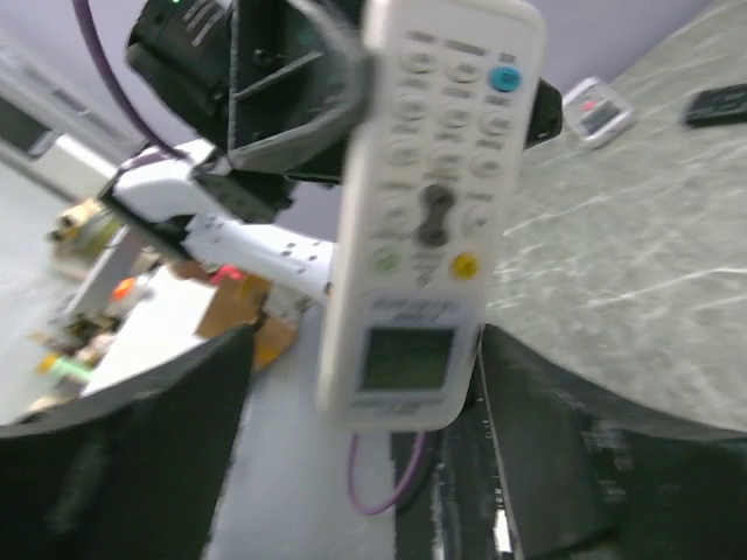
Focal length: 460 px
versus the small white remote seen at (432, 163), the remote control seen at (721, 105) in camera depth: farther
The horizontal direction the remote control must move in the image to reach the small white remote is left.
